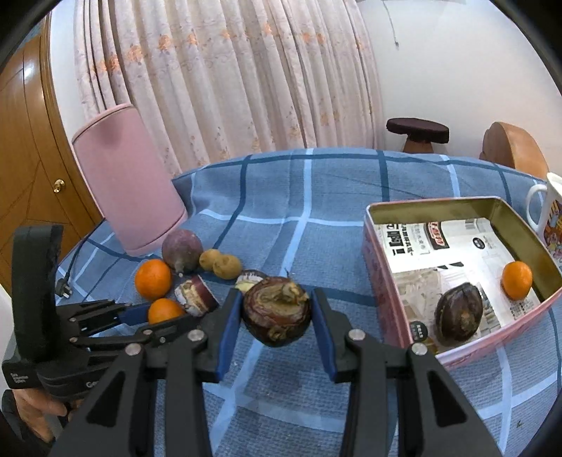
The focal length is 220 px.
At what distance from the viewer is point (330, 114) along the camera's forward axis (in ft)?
4.75

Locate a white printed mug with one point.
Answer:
(548, 218)

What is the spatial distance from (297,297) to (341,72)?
6.899ft

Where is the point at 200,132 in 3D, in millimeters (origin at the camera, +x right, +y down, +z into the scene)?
(-386, -566, 976)

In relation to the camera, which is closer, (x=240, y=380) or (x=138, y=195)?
(x=240, y=380)

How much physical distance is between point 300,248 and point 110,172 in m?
0.28

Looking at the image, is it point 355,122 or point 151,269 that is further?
point 355,122

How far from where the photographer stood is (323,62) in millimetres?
1205

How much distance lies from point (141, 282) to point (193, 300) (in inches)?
3.20

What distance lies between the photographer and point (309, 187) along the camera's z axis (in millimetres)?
287

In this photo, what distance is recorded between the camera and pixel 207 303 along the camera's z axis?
0.18m

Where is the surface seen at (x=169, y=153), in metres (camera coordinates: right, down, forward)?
(-0.494, -0.412, 0.872)

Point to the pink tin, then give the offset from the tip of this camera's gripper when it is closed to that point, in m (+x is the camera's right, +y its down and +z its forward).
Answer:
(381,281), offset (0.078, -0.006, 0.014)

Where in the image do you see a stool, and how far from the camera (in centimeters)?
(418, 134), 137.0 centimeters

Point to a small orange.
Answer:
(516,280)

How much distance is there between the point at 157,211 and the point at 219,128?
0.91 m

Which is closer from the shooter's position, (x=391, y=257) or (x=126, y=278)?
(x=391, y=257)

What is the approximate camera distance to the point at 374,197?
254mm

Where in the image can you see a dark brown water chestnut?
[278,311]

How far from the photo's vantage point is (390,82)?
5.299 feet

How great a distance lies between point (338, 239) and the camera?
0.23 m

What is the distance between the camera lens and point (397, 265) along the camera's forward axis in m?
0.18
